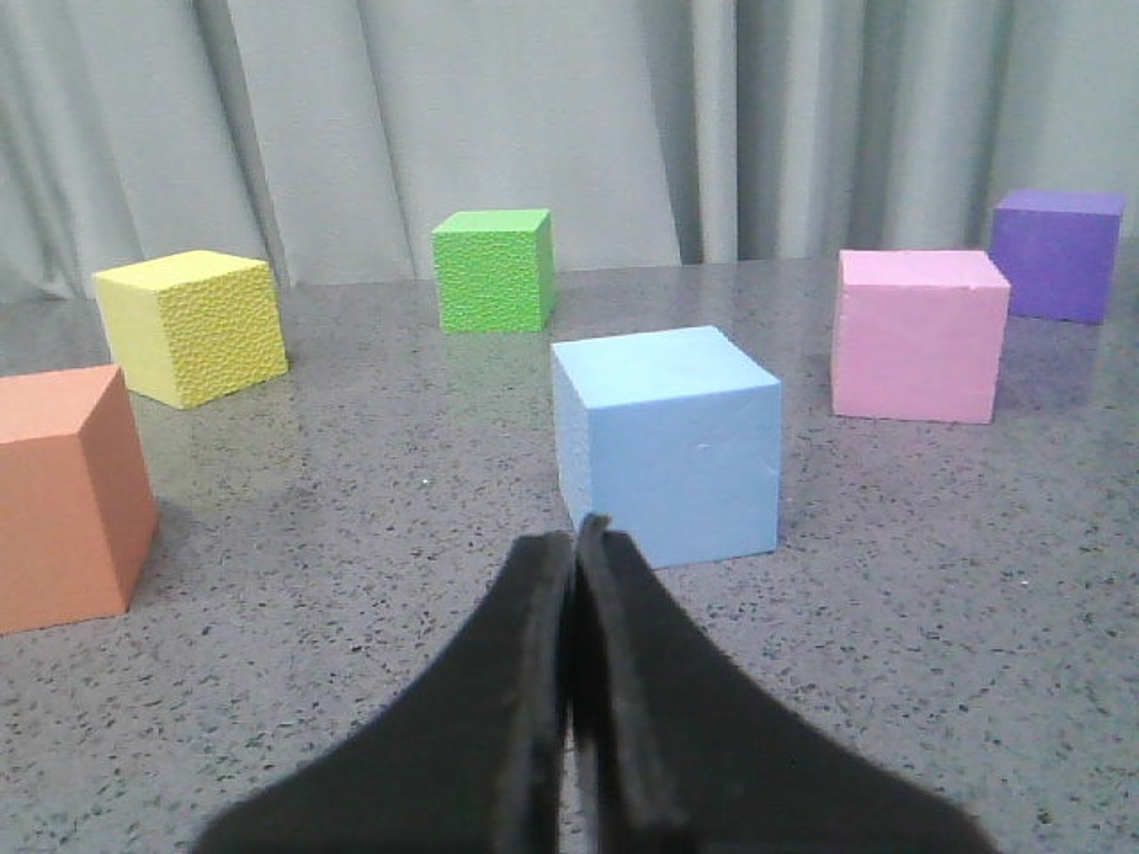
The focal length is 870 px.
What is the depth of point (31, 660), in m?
0.254
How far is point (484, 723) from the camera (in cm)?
7.0
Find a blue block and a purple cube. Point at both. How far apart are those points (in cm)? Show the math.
Blue block: pixel (670, 418), depth ≈ 26.2 cm
Purple cube: pixel (1054, 244), depth ≈ 47.4 cm
Difference in the image plane ≈ 24.7 cm
Depth difference = 47.4 − 26.2 = 21.2 cm
Straight-line distance = √(difference in the image plane² + depth difference²) = √(24.7² + 21.2²) = 32.6 cm
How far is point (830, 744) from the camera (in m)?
0.068
